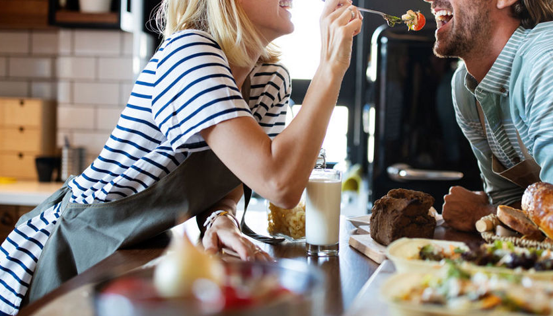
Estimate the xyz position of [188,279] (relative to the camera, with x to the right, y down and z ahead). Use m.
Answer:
(-0.08, 0.11, 0.59)

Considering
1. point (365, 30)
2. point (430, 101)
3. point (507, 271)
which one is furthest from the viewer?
point (365, 30)

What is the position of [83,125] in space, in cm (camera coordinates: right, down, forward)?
(-94, -16, 315)

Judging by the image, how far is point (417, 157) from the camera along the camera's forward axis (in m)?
2.75

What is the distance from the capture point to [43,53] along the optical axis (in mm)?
3335

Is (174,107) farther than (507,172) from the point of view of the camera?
No

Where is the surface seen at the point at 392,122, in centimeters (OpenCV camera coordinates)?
(51, -15, 276)

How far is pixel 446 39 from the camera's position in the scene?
1806 millimetres

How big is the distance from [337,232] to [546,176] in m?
0.48

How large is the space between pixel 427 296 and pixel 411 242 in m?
0.37

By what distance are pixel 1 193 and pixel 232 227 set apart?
1780 millimetres

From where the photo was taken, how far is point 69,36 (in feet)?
10.2

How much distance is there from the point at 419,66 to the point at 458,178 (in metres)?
0.52

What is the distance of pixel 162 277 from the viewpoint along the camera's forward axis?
1.97 ft

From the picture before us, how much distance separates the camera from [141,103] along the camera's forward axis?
1341 mm

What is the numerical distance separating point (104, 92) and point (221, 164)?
194 cm

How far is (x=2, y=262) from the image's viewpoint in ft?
4.66

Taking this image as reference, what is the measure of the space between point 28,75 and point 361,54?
173 cm

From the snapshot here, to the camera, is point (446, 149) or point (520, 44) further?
point (446, 149)

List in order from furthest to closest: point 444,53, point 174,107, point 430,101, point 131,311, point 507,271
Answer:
point 430,101 > point 444,53 > point 174,107 > point 507,271 > point 131,311

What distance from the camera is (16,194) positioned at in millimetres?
2707

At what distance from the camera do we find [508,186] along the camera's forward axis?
1.72 m

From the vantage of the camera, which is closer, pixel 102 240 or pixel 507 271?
pixel 507 271
